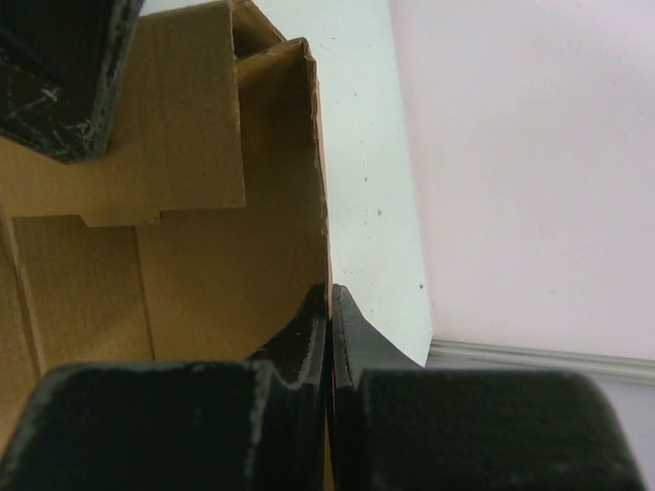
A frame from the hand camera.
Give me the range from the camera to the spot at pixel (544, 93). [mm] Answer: Roughly 517 mm.
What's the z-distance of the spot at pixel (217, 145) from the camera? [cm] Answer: Maybe 9.7 cm.
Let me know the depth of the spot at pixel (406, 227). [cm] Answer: About 61.2 cm.
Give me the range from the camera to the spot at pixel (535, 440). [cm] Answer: Close to 2.9 cm.
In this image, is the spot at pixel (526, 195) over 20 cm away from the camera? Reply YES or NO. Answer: YES
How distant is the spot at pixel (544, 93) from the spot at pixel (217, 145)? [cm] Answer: Straight line: 54.9 cm.
